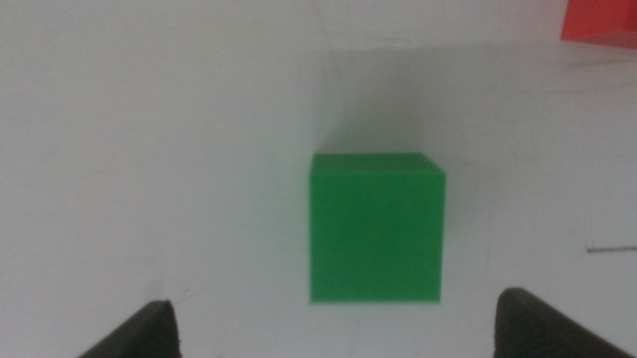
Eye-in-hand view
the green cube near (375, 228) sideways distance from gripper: 1.4 centimetres to the right
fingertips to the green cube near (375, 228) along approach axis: 6.9 centimetres
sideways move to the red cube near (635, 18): 10.2 centimetres to the right
